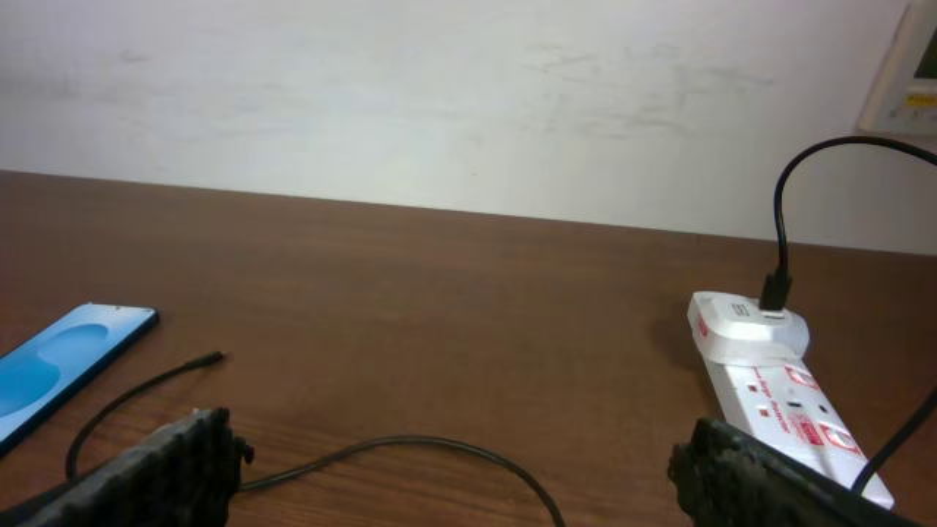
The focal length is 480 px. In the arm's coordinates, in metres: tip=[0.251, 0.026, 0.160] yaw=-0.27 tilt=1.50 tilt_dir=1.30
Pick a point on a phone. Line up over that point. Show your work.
Phone: at (53, 365)
Where the gripper would land: below the picture
Error right in the picture: about -0.299 m
Error up in the picture: about 0.198 m
Picture right, in the arm's axes = (cos(yaw), sin(yaw)) = (cos(-0.27), sin(-0.27)) = (0.964, -0.267)
Picture up, in the arm's axes = (-sin(yaw), cos(yaw)) = (0.267, 0.964)
Move = error right * picture right + error up * picture up = -0.299 * (0.964, -0.267) + 0.198 * (0.267, 0.964) = (-0.235, 0.271) m
Goal = tip + move = (0.251, 0.026) + (-0.235, 0.271) = (0.016, 0.297) m
Length of the move = sqrt((-0.235)^2 + 0.271^2) = 0.359 m
Lined up to begin with (within 0.02 m)? 0.359 >= 0.02, so no
